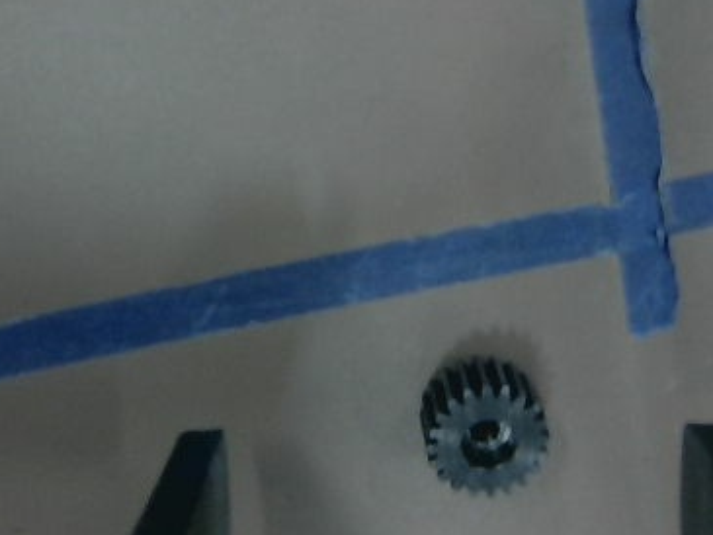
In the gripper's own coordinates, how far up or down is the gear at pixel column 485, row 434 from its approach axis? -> 0.4 cm up.
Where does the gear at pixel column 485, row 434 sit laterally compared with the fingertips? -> From here, 0.6 cm right.
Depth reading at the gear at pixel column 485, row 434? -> Maybe 16.1 cm.
